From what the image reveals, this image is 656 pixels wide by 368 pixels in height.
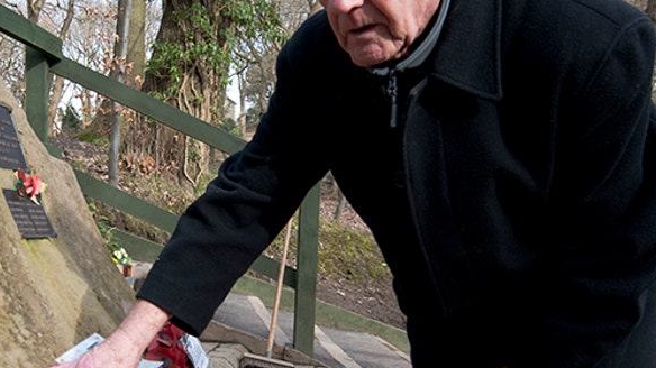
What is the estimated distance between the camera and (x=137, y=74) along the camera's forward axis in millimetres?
13003

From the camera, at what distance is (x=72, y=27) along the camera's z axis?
23.1 m

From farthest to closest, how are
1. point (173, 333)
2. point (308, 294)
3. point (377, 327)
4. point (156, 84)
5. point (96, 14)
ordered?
point (96, 14), point (156, 84), point (377, 327), point (308, 294), point (173, 333)

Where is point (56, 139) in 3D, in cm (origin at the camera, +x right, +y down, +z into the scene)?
(-463, -77, 1388)

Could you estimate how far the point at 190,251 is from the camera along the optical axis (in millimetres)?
1883

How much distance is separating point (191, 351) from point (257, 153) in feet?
2.32

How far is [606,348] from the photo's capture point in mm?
1590

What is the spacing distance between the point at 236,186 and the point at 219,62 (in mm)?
8291

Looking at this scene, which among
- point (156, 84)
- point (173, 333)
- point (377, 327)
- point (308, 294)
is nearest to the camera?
point (173, 333)

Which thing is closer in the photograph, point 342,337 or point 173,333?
point 173,333

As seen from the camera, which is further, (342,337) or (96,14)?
(96,14)

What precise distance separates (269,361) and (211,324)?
62 cm

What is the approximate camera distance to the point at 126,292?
2.85m

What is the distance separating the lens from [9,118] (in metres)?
2.48

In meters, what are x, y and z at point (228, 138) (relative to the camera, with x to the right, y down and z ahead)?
(-0.67, -0.31, 5.60)

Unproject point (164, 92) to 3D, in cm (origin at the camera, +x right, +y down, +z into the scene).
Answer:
(-201, -113, 1016)

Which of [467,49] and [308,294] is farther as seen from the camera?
[308,294]

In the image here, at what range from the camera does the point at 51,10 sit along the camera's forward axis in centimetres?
2090

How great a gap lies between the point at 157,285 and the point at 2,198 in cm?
65

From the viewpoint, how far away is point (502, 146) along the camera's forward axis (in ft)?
5.43

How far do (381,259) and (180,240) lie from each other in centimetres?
1004

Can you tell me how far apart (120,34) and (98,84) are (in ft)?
20.5

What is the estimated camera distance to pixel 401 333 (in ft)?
22.3
